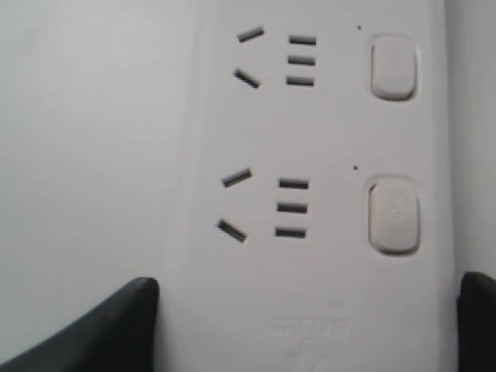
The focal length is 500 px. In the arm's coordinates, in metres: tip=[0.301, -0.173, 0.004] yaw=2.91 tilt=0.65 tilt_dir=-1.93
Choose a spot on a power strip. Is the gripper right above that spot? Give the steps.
Power strip: at (308, 314)
Going straight down, the gripper lands at: (310, 331)
Offset right in the image ≈ -0.002 m
Offset up in the image ≈ 0.004 m
Image right, in the arm's axes = (cos(yaw), sin(yaw)) = (cos(2.91), sin(2.91)) = (-0.973, 0.230)
Image up, in the arm's axes = (-sin(yaw), cos(yaw)) = (-0.230, -0.973)
Move = offset right × image right + offset up × image up = -0.002 × (-0.973, 0.230) + 0.004 × (-0.230, -0.973) = (0.001, -0.004) m
Target = tip + move = (0.301, -0.173) + (0.001, -0.004) = (0.302, -0.177) m
Length of the move = √(0.001² + (-0.004)²) = 0.004 m
Lined up (within 0.02 m)? 0.004 < 0.02, so yes
